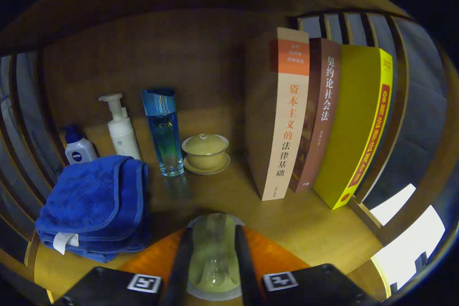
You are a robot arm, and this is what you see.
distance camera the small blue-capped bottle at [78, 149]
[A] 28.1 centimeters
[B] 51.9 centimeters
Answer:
[A] 28.1 centimeters
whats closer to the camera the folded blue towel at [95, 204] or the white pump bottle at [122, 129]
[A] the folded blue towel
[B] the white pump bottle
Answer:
[A] the folded blue towel
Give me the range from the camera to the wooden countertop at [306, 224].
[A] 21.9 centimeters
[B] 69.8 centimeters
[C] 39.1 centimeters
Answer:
[A] 21.9 centimeters
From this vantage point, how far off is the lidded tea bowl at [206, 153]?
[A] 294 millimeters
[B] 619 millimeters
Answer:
[A] 294 millimeters
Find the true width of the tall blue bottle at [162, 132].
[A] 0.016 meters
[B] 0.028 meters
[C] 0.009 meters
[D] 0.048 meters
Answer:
[D] 0.048 meters
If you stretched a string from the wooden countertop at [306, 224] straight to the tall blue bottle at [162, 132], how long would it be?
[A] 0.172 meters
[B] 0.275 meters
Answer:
[B] 0.275 meters
